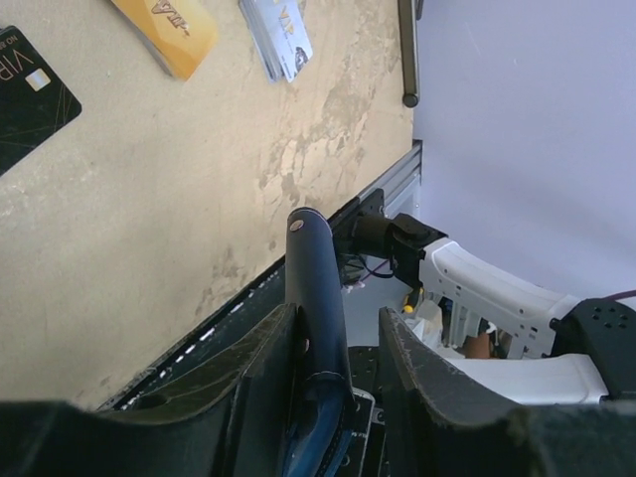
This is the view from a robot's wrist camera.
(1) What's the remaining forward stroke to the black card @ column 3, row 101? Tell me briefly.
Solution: Around 13 cm forward.
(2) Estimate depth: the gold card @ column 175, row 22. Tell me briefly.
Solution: It's 31 cm away.
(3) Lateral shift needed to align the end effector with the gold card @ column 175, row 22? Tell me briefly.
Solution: 13 cm left.
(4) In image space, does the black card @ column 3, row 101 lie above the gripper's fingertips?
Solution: Yes.
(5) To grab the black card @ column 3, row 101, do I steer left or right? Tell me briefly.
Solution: Hmm, left.
